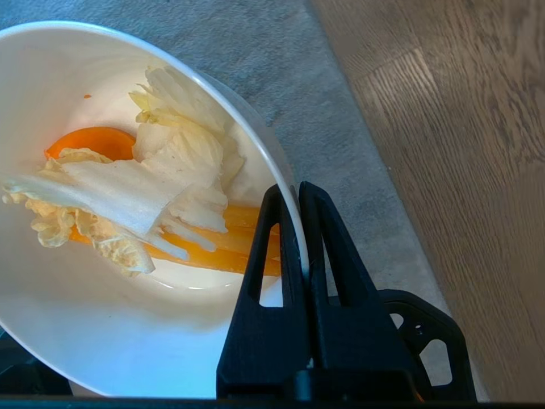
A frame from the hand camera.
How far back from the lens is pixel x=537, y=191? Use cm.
Pixel x=537, y=191 sits about 70.5 cm away.
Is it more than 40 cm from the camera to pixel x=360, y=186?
yes
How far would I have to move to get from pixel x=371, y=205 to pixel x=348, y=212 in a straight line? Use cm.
I'd say 4.8 cm.
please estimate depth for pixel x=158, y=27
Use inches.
It's roughly 27.2 in from the lens.
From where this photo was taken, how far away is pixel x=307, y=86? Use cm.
I'd estimate 69.5 cm.
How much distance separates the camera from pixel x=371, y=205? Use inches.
It's about 29.4 in away.
